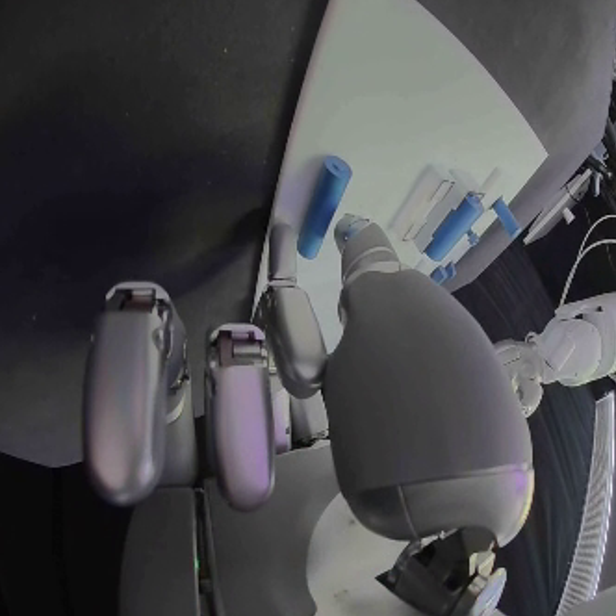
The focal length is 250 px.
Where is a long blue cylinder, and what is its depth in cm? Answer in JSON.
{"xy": [336, 171], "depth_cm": 10.5}
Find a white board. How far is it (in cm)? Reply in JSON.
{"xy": [392, 91], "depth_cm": 9.8}
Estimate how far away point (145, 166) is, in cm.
7.2
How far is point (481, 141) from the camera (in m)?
0.160
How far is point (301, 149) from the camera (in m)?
0.102
